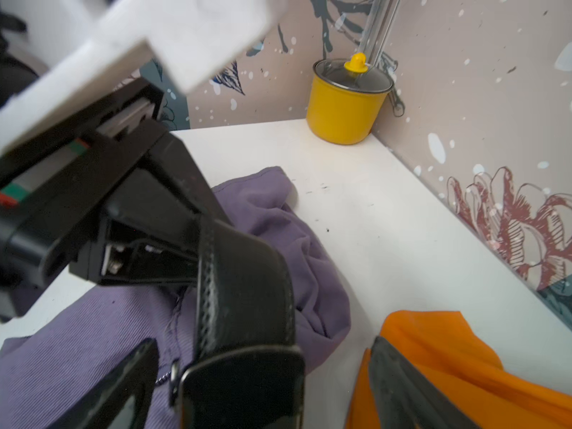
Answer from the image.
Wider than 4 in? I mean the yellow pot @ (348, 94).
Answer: Yes.
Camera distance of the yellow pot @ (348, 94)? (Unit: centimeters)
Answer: That's 47.5 cm.
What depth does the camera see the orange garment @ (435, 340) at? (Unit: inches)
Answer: 11.1 in.
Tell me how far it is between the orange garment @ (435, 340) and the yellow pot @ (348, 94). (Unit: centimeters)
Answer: Around 40.7 cm.
